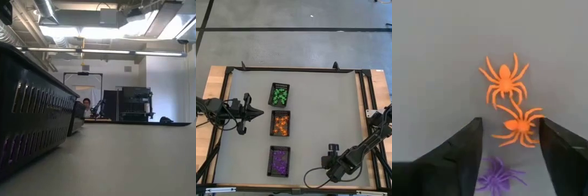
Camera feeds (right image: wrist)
What move in the plane at right angles to the fingers makes the tool tip face the purple spider seen at (498, 175) head-on?
Left: 0.008 meters; down: 0.027 meters.
